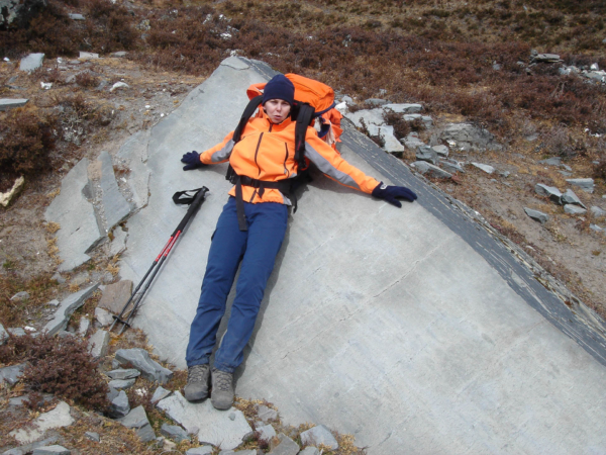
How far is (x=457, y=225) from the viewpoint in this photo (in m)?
4.53

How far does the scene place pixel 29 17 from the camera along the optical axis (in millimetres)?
10734

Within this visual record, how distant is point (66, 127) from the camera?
6391 mm

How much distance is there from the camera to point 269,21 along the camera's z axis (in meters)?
19.5

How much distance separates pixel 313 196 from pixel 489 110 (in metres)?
5.91

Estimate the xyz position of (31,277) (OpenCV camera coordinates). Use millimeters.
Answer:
(-3029, 558, 4688)

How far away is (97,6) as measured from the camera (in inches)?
505

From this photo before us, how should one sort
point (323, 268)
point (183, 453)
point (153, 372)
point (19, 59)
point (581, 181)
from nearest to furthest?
point (183, 453) → point (153, 372) → point (323, 268) → point (581, 181) → point (19, 59)

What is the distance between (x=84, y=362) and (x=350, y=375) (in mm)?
2218

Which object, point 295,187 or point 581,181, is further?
point 581,181

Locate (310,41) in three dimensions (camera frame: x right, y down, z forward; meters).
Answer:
(0.24, -5.83, 13.21)

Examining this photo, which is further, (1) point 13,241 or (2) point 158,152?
(2) point 158,152

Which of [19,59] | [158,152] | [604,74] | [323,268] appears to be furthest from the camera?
[604,74]

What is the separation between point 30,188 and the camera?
5.81m

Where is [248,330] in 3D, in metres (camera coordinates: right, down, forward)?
(-0.48, 0.90, 3.70)

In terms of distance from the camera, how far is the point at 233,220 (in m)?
4.29

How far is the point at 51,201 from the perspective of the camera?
5.66 metres

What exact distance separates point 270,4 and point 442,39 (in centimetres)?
889

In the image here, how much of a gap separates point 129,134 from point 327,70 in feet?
21.2

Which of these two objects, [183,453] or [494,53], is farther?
[494,53]

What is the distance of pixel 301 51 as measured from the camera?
12430 millimetres

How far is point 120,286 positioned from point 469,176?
19.9 ft

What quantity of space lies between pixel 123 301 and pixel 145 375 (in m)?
1.08
